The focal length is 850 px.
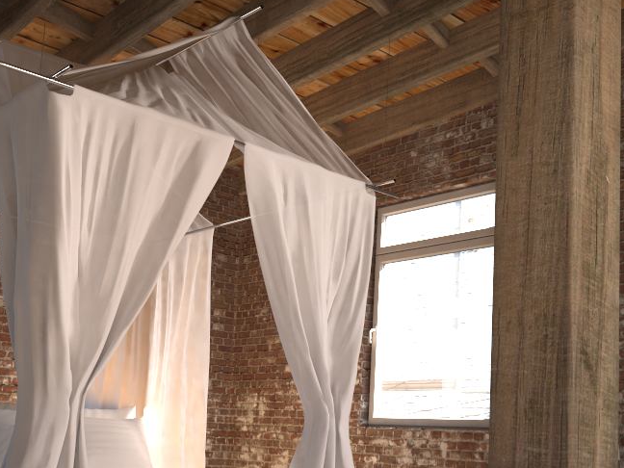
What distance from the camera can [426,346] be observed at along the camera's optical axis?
6401 millimetres

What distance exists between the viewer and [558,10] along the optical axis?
2.74m

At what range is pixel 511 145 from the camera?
2765 mm

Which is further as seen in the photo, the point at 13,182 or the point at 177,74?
the point at 177,74

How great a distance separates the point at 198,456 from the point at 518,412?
3221mm

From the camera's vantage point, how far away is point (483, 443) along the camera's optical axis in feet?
18.7

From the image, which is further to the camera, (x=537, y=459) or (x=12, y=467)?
(x=12, y=467)

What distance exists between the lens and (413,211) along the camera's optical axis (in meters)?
6.79

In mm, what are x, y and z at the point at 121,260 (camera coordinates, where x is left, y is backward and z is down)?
(757, -3401, 107)

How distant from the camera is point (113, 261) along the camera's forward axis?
134 inches

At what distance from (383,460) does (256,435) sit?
5.21 ft

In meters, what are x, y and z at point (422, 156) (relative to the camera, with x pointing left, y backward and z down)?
(-0.86, -6.71, -0.60)

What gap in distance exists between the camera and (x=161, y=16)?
17.2 feet

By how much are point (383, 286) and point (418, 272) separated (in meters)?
0.37

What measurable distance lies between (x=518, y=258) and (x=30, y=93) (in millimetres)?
2034

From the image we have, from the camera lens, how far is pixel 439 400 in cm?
619

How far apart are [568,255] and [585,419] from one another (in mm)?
487

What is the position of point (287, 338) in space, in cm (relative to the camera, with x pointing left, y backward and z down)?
(12, -403, 50)

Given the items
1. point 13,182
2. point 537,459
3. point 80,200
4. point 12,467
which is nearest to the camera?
point 537,459

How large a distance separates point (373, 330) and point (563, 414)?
4382 millimetres

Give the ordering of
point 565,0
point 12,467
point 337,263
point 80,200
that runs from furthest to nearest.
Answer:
point 337,263, point 80,200, point 12,467, point 565,0

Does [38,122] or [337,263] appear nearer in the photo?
[38,122]

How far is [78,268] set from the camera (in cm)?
338
